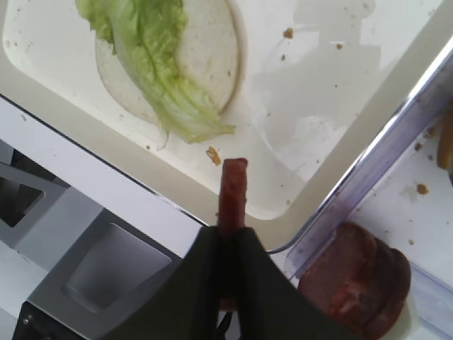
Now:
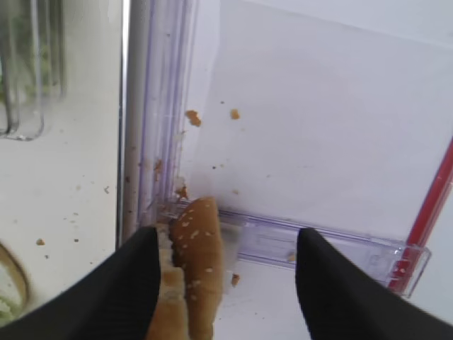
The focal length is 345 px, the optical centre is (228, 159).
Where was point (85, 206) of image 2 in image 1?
[388, 0]
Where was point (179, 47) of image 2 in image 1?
out of view
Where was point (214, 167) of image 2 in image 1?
out of view
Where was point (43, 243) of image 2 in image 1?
[291, 37]
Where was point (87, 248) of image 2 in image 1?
[344, 64]
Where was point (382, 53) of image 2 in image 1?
out of view
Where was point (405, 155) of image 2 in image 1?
out of view
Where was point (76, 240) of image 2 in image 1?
[338, 47]
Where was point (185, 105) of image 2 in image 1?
out of view
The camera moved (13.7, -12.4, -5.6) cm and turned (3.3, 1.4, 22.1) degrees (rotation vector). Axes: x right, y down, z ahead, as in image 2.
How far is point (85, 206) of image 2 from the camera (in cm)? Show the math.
Match in image 1: (388, 0)
Lens distortion: small
Without the rotation = (388, 0) rotated by (-3.3, -1.4, -22.1) degrees = (309, -20)
Disparity in y = -20 - 206 = -226 px
Pixels from centre = -20 - 159 = -179 px
Depth = (focal length × move down - pixels from centre × move ahead) / disparity = (345 × (-12.4) - (-179) × (-5.6)) / (-226) = (-4278 - 1002.4) / (-226) = -5280.4 / (-226) = 23.4 cm
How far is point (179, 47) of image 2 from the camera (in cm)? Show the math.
Match in image 1: out of view, so can't triangulate
Depth by eye ≈ 18.8 cm
